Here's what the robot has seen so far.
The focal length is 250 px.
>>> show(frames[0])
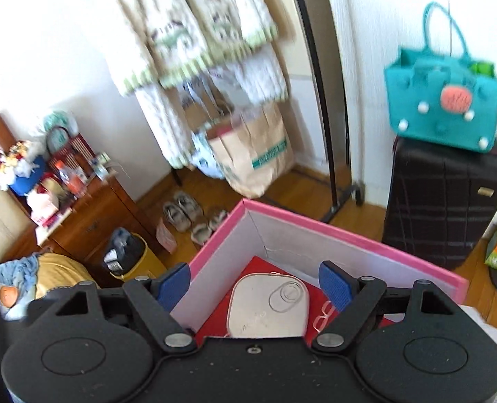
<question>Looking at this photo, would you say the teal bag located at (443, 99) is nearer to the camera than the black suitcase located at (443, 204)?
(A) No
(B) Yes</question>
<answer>(B)</answer>
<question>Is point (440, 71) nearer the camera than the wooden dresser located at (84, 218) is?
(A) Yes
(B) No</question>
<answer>(A)</answer>
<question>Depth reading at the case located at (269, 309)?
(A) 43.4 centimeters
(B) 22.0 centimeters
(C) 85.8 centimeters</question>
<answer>(B)</answer>
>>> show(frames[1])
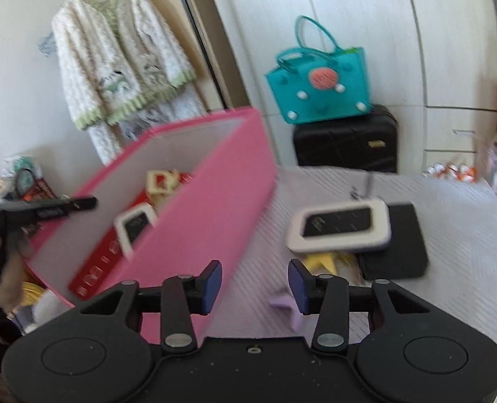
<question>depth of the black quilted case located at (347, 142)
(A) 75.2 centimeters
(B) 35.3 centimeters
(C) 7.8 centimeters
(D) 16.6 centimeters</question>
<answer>(A)</answer>
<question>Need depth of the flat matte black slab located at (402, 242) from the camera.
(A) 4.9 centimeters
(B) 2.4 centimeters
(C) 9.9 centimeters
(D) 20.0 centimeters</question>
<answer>(D)</answer>
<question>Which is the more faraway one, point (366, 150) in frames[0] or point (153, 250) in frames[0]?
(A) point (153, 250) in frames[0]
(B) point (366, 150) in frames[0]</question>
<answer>(A)</answer>
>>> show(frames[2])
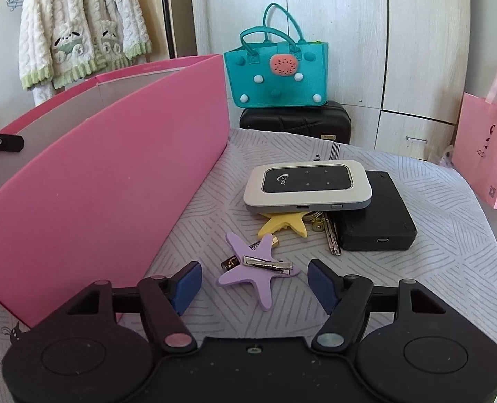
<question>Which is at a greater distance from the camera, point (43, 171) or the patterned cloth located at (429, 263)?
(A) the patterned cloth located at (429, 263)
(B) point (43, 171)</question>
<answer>(A)</answer>
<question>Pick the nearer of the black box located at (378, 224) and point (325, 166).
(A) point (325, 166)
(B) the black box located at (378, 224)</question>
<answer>(B)</answer>
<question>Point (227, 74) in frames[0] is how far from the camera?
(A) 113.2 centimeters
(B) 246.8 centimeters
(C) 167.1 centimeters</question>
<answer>(A)</answer>
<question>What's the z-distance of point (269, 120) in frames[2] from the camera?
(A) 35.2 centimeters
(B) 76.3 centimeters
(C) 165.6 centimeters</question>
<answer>(B)</answer>
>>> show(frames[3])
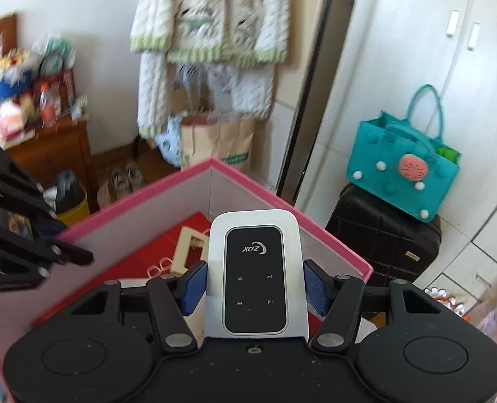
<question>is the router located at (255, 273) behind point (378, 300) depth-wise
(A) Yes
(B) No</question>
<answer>(A)</answer>
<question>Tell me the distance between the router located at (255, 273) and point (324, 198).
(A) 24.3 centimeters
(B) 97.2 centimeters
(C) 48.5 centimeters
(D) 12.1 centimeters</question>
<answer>(B)</answer>
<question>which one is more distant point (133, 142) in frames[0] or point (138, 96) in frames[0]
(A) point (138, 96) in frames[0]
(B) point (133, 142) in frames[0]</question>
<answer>(B)</answer>
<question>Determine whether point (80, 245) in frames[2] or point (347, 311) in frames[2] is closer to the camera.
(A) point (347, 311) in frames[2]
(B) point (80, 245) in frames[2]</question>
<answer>(A)</answer>
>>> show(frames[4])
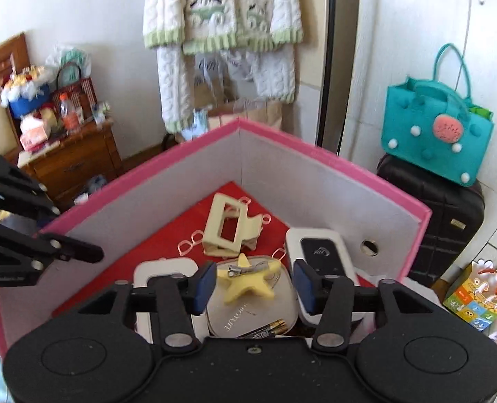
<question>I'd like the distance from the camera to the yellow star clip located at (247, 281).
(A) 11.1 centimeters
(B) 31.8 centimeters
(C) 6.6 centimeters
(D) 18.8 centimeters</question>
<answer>(D)</answer>
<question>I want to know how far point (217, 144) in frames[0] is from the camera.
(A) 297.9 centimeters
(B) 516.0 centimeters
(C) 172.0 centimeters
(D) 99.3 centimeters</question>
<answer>(D)</answer>
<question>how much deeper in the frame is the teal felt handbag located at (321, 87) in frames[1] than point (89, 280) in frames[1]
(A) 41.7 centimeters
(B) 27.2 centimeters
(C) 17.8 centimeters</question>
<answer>(A)</answer>
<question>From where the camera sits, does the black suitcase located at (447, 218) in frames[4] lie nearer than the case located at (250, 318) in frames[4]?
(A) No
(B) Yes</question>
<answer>(A)</answer>
